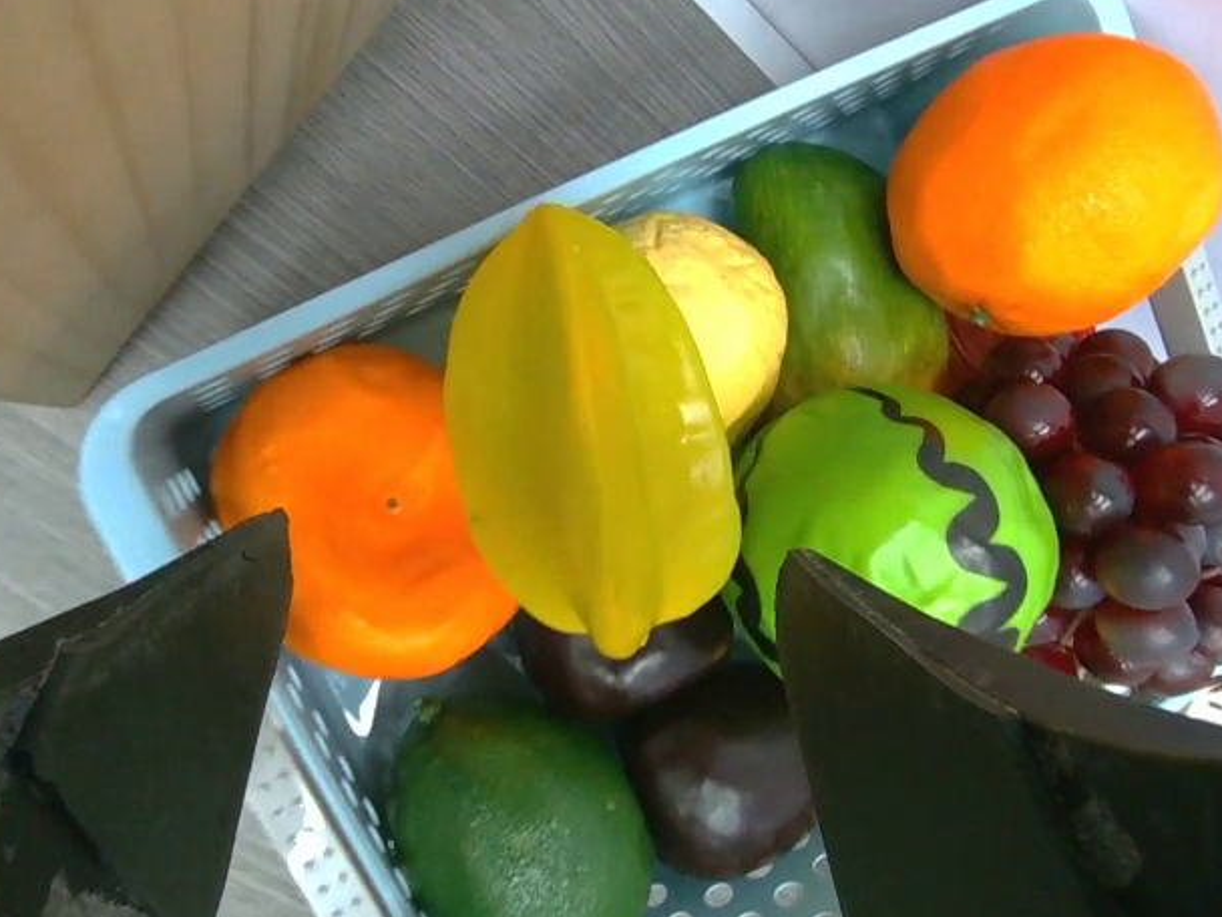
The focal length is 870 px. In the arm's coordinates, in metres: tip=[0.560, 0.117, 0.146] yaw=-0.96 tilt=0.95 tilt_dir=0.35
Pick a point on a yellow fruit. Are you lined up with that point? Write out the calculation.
Yellow fruit: at (714, 270)
Where the gripper would land if lowered vertically: (435, 528)
Error right in the picture ≈ 0.068 m
Error up in the picture ≈ 0.066 m
Picture right, in the arm's axes = (cos(yaw), sin(yaw)) = (cos(-0.96), sin(-0.96)) = (0.574, -0.819)
Picture up, in the arm's axes = (-sin(yaw), cos(yaw)) = (0.819, 0.574)
Move = error right × picture right + error up × picture up = 0.068 × (0.574, -0.819) + 0.066 × (0.819, 0.574) = (0.093, -0.018) m
Target = tip + move = (0.560, 0.117) + (0.093, -0.018) = (0.653, 0.099) m
Length of the move = √(0.093² + (-0.018)²) = 0.095 m
Lined up (within 0.02 m)? 0.095 ≥ 0.02, so no
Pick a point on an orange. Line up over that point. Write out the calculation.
Orange: at (1058, 169)
Where the gripper would land if lowered vertically: (435, 528)
Error right in the picture ≈ 0.133 m
Error up in the picture ≈ 0.085 m
Picture right, in the arm's axes = (cos(yaw), sin(yaw)) = (cos(-0.96), sin(-0.96)) = (0.574, -0.819)
Picture up, in the arm's axes = (-sin(yaw), cos(yaw)) = (0.819, 0.574)
Move = error right × picture right + error up × picture up = 0.133 × (0.574, -0.819) + 0.085 × (0.819, 0.574) = (0.146, -0.060) m
Target = tip + move = (0.560, 0.117) + (0.146, -0.060) = (0.706, 0.057) m
Length of the move = √(0.146² + (-0.060)²) = 0.158 m
Lined up before moving (within 0.02 m)? 0.158 ≥ 0.02, so no
